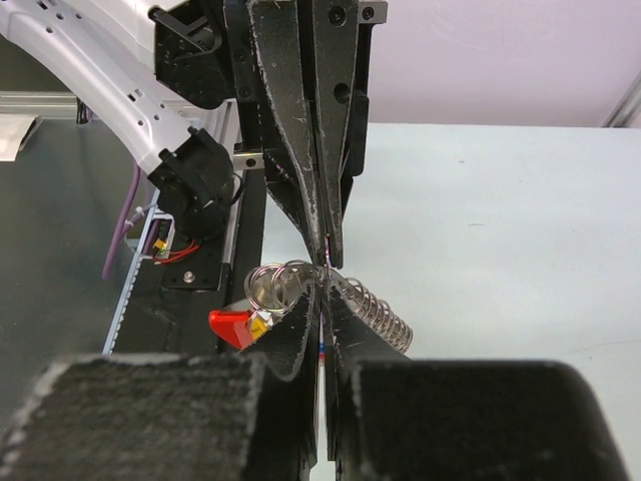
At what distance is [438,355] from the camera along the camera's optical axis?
0.46m

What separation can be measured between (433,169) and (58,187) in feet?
1.96

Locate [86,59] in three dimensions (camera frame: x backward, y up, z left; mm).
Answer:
(-386, 183, 238)

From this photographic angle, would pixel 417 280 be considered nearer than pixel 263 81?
No

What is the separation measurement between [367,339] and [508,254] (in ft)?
1.73

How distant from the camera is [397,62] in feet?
2.20

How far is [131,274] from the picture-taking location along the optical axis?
0.51 m

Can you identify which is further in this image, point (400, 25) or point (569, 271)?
point (400, 25)

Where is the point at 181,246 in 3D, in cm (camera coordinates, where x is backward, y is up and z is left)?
(-53.1, -0.4, 19.5)

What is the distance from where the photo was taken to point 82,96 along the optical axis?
0.41 metres

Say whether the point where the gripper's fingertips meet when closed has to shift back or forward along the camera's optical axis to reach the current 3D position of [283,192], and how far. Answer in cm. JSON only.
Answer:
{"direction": "forward", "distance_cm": 6.4}

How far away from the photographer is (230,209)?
573 mm

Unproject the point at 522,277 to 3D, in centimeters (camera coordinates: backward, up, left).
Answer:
(-52.8, -4.6, -26.7)

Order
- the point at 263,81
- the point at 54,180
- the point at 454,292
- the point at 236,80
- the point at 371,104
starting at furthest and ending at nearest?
the point at 371,104, the point at 54,180, the point at 454,292, the point at 236,80, the point at 263,81

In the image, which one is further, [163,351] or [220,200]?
[220,200]

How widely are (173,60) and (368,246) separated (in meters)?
0.34

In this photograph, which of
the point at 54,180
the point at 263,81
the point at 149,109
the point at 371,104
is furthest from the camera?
the point at 371,104

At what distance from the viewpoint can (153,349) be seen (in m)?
0.45

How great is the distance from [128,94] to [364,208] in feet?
1.12

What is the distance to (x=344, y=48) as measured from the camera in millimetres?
188

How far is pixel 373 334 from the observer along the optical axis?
92mm

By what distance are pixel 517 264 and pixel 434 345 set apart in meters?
0.18

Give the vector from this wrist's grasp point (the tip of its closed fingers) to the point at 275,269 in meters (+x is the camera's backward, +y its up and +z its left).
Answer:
(-0.028, 0.005, 0.021)

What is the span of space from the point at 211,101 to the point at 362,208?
0.32 metres

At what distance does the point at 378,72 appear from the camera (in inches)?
26.90

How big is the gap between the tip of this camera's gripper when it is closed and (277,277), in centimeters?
3.4

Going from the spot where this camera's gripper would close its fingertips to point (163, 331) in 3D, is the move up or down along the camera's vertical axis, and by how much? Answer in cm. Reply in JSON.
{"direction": "down", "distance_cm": 8.7}
